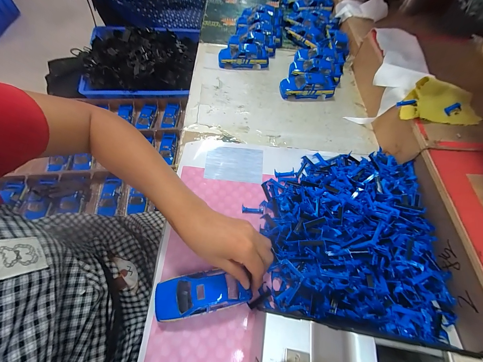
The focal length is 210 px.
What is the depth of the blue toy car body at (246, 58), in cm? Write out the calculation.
Opposite edges: (218, 57), (268, 57)
Real span ≈ 13.3 cm
Apparent span = 268 - 218 = 50 px
Depth = focal length × real span / apparent span = 210 × 13.3 / 50 = 55.9 cm
